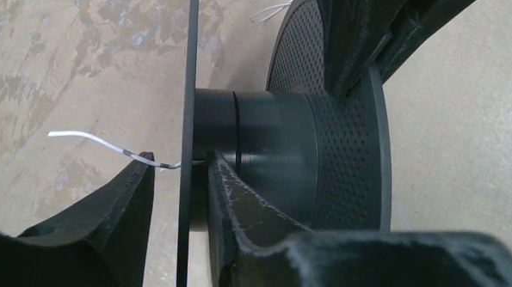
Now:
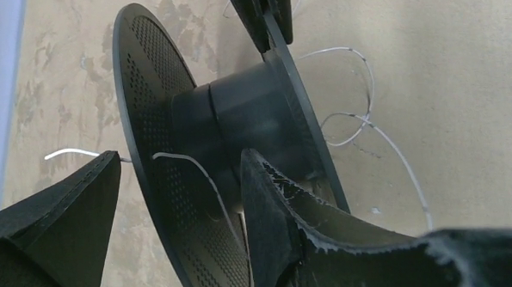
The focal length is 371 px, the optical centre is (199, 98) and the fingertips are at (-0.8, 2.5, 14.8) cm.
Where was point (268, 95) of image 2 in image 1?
[302, 130]
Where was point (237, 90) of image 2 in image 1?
[264, 106]
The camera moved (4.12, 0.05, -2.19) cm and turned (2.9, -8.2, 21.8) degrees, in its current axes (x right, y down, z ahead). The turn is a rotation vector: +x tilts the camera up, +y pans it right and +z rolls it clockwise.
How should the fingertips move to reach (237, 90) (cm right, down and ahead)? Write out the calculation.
Same point in image 1: (264, 106)
Lens distortion: small
With the camera's turn undone = (264, 106) rotated by (-2.9, 8.2, -21.8) degrees = (321, 89)
Disparity in x = 321 - 237 = 84 px
Pixels from centre = 321 - 199 = 122 px
Depth = (focal length * move right - pixels from centre * move ahead) / disparity = (371 * 4.12 - 122 * (-2.19)) / 84 = (1528.52 - (-267.18)) / 84 = 1795.7 / 84 = 21.4 cm
Right of the camera = (x - centre x) * depth / focal length = (237 - 199) * 21.4 / 371 = 2.2 cm
Down from the camera = (y - centre y) * depth / focal length = (90 - 98) * 21.4 / 371 = -0.5 cm
From the fingertips = (right, down, depth) - fingertips = (2.2, -0.5, 21.4) - (-0.8, 2.5, 14.8) = (3.0, -3.0, 6.6) cm
Would the fingertips close on that exact spot? no
